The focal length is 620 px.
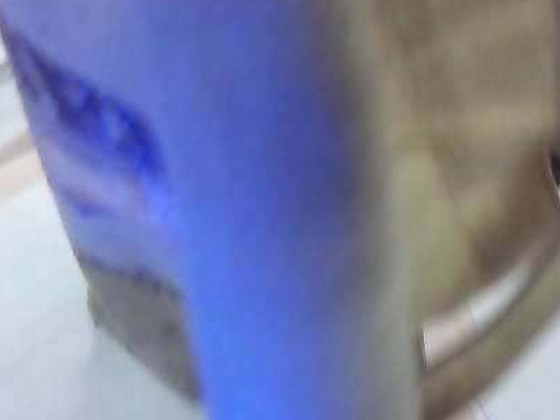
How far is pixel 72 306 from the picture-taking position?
0.419 metres

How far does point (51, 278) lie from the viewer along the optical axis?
0.429 m

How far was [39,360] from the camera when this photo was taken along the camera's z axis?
1.312 feet

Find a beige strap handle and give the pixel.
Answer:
[527, 307]

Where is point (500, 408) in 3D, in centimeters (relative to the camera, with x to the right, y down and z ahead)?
(13.9, 12.5, 39.4)

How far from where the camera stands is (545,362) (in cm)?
41.0

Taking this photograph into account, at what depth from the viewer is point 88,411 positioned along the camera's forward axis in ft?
1.258

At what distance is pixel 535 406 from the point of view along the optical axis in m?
0.395

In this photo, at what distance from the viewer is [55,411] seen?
383 mm

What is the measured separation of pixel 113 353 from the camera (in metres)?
0.403

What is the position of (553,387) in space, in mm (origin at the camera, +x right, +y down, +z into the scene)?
(177, 115, 402)
